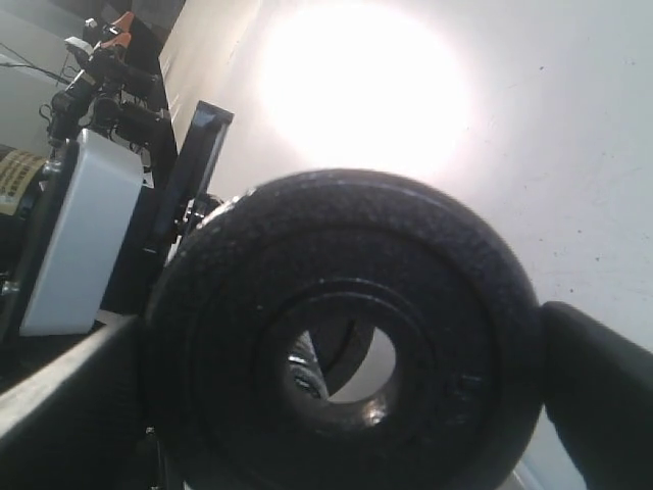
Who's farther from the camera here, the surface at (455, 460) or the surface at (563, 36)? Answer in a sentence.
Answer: Of the surface at (455, 460) and the surface at (563, 36), the more distant from the viewpoint is the surface at (563, 36).
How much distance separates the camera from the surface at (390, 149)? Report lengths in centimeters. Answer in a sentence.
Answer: In this image, the depth of the surface at (390, 149) is roughly 35.9 centimeters.
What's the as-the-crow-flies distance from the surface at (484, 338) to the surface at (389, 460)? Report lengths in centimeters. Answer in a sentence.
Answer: A string stretched from the surface at (484, 338) to the surface at (389, 460) would measure 3.0 centimeters.
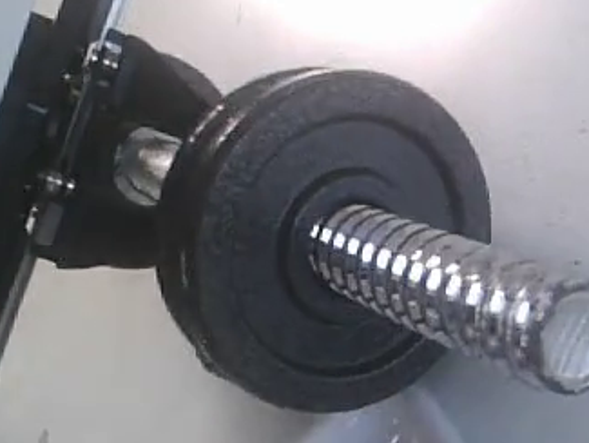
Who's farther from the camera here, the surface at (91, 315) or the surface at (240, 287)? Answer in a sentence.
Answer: Of the surface at (91, 315) and the surface at (240, 287), the more distant from the viewpoint is the surface at (91, 315).
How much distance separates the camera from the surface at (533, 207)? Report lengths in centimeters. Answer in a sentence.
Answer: In this image, the depth of the surface at (533, 207) is roughly 24.0 centimeters.
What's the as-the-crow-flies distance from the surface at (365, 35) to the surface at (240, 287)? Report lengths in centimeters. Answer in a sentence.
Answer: A string stretched from the surface at (365, 35) to the surface at (240, 287) would measure 17.0 centimeters.
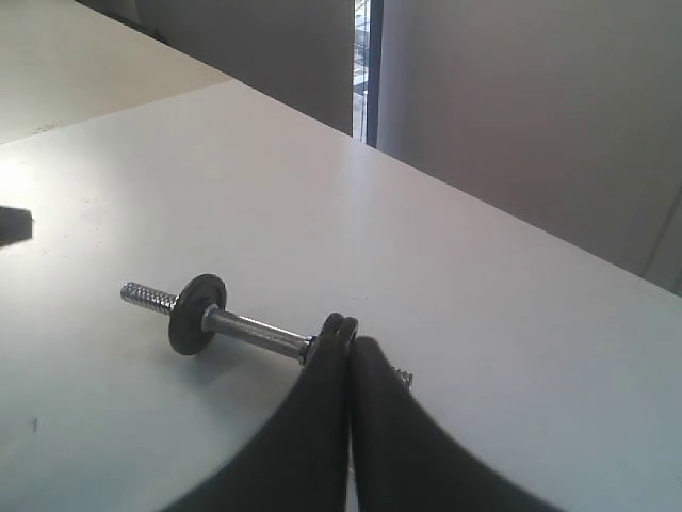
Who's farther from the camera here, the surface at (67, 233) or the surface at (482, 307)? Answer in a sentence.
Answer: Of the surface at (67, 233) and the surface at (482, 307), the more distant from the viewpoint is the surface at (67, 233).
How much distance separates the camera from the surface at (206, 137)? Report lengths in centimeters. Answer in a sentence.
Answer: In this image, the depth of the surface at (206, 137) is roughly 100.1 centimeters.
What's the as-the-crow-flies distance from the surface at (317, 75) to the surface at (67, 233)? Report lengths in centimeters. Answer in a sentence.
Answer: A string stretched from the surface at (317, 75) to the surface at (67, 233) would measure 124.7 centimeters.
